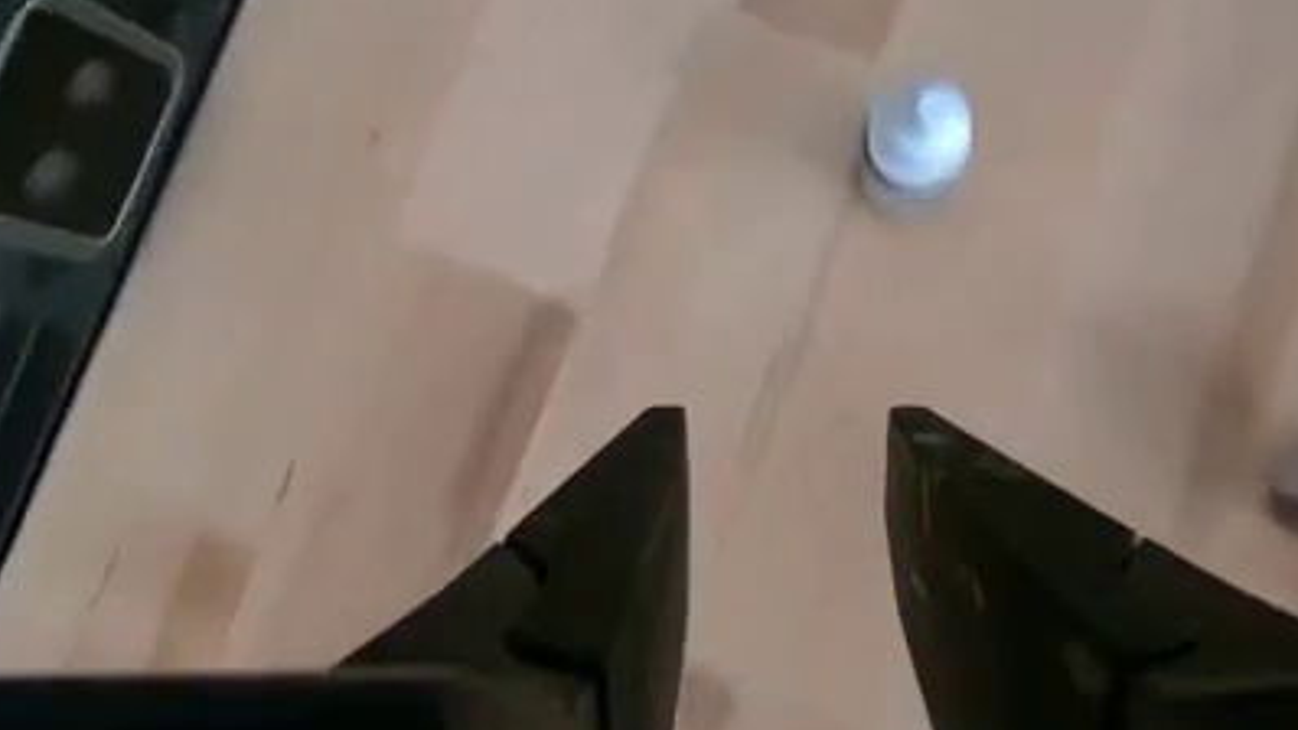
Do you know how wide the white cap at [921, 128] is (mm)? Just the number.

17

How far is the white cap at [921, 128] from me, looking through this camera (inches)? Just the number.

6.8

